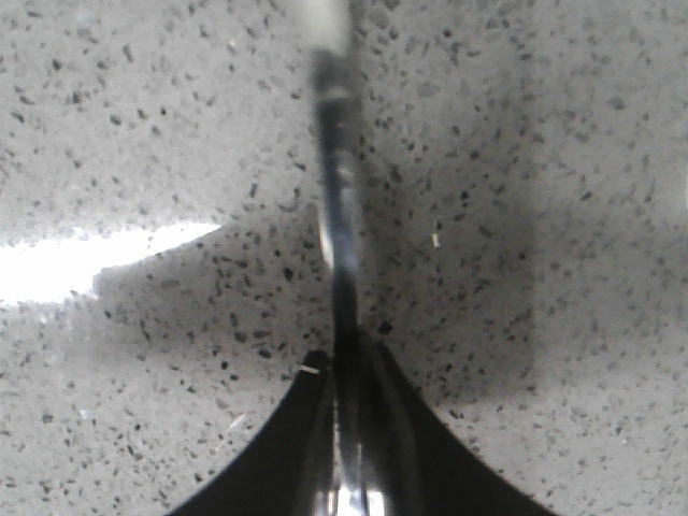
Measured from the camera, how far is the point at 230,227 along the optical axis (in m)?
0.118

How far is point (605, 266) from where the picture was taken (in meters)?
0.128

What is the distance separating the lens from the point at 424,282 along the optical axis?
125mm

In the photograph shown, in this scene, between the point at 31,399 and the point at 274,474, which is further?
the point at 31,399

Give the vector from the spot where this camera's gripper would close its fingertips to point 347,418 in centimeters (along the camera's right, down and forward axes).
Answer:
(-0.1, 1.0, 1.2)

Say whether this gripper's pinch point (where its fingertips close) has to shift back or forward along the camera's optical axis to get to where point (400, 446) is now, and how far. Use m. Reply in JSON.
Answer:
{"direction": "back", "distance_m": 0.040}

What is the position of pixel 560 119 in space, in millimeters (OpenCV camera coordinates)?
(49, -28, 118)

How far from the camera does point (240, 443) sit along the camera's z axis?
132mm

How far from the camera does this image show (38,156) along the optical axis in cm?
11.0

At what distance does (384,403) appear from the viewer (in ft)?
0.291

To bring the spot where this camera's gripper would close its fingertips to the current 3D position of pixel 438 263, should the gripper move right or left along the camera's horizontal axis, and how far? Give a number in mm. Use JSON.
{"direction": "right", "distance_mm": 20}

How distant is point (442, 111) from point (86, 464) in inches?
4.66

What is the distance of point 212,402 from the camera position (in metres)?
0.129

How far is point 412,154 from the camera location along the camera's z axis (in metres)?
0.117

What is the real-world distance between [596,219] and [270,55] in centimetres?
8.3

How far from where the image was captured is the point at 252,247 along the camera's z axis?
0.391 ft

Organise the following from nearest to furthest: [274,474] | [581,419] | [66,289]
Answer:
[274,474], [66,289], [581,419]

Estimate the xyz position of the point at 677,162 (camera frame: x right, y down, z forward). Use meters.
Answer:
(0.078, -0.019, 0.123)

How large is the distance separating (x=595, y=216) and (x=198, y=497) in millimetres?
104

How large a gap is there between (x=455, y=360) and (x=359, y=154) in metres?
0.056

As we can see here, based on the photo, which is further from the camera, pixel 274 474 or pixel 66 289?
pixel 66 289

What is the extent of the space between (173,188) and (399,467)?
0.074 meters

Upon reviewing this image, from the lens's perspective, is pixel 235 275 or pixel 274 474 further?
pixel 235 275

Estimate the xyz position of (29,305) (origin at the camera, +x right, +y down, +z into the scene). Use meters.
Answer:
(-0.069, 0.013, 0.118)

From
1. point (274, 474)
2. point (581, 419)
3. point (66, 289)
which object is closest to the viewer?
point (274, 474)

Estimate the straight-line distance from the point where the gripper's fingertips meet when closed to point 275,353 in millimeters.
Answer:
22
